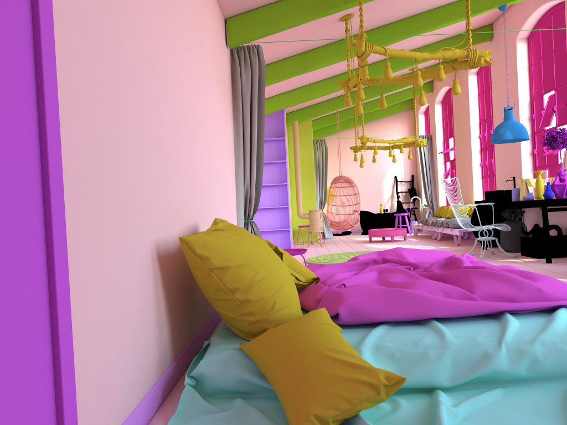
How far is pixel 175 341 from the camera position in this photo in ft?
8.43

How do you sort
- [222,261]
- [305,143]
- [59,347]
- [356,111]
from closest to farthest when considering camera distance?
1. [59,347]
2. [222,261]
3. [356,111]
4. [305,143]

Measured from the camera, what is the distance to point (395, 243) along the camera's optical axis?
10.6 meters

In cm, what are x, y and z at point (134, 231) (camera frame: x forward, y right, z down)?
(203, -61, 6)

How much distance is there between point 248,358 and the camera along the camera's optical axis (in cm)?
229

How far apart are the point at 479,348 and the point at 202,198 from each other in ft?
6.82

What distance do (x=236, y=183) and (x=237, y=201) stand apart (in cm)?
21

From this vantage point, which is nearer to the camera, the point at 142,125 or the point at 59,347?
the point at 59,347

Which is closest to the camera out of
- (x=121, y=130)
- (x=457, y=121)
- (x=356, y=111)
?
(x=121, y=130)

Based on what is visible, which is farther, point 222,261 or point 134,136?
point 222,261

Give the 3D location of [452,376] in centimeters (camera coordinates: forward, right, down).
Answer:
(219, 75, 71)

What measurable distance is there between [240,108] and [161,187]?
327 cm

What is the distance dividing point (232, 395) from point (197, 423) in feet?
0.98

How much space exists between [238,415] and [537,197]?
5.85 m

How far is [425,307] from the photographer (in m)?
2.51

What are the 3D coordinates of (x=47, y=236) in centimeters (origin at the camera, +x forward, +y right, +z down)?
(134, -64, 5)

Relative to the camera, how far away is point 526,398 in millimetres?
2076

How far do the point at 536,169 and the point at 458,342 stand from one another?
7.00 meters

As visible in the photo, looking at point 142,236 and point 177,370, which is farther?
point 177,370

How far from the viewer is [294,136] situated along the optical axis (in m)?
10.8

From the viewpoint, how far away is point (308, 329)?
2.14 meters

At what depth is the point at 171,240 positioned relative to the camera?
260 centimetres

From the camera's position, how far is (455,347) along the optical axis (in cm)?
225
